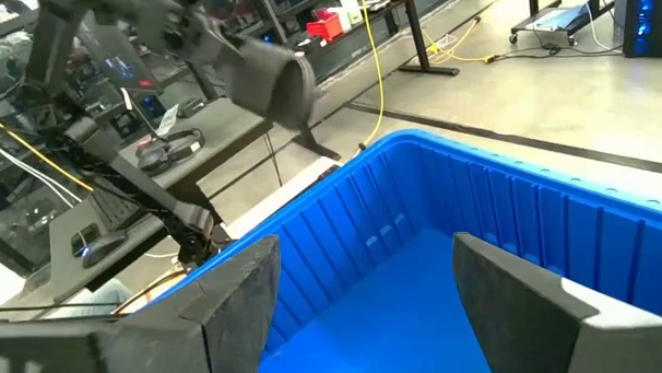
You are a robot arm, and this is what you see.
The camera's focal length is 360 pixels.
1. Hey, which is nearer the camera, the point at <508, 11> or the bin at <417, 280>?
the bin at <417, 280>
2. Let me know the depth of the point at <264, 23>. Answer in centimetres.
about 364.2 cm
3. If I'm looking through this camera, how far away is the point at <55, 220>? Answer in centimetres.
about 128.5 cm
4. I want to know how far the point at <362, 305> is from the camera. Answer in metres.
about 0.567 m
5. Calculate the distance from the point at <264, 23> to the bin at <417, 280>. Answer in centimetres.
about 367.3 cm
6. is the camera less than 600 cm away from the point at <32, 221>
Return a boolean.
true
